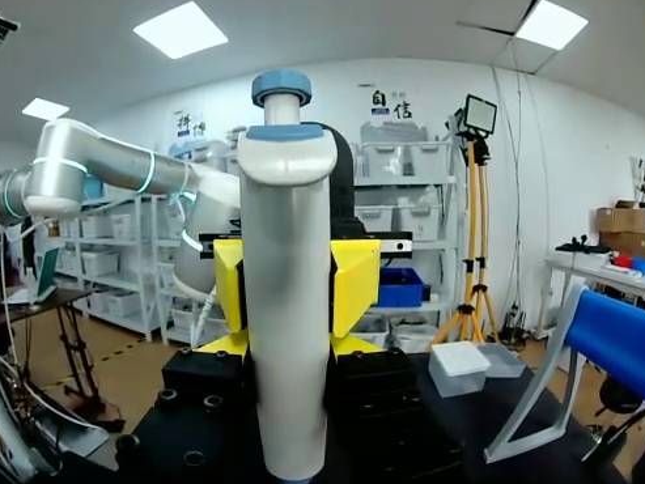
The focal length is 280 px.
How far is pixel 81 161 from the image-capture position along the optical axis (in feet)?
1.13

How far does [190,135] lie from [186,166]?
2.31 m

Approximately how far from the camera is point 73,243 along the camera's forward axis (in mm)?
2465

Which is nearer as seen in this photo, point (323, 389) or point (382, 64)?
point (323, 389)

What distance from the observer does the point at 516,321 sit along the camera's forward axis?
6.899 feet

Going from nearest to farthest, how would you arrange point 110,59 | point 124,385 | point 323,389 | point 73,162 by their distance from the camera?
point 323,389 → point 73,162 → point 124,385 → point 110,59

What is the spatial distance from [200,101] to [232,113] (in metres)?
0.45

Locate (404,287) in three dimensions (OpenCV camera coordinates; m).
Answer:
(0.530, 0.289, 1.699)

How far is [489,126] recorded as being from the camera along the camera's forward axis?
1.42m

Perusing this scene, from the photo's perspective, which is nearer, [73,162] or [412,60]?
[73,162]

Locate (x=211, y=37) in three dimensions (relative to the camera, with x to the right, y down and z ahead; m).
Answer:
(-0.846, -1.639, 1.626)

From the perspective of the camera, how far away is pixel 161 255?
96.85 inches

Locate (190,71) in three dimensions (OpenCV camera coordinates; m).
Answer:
(-1.278, -1.702, 2.132)

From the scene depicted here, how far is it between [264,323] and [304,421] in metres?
0.04

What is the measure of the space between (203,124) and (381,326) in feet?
8.23

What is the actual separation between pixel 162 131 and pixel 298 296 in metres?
3.23

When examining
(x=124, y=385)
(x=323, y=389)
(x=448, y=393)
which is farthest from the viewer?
(x=124, y=385)

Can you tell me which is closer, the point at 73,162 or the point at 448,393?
the point at 73,162

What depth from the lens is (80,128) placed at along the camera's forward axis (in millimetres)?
326

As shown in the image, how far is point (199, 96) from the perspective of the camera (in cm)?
242.5

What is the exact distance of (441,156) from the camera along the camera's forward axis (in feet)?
5.43

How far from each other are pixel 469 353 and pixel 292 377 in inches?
22.84

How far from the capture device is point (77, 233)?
7.246 feet
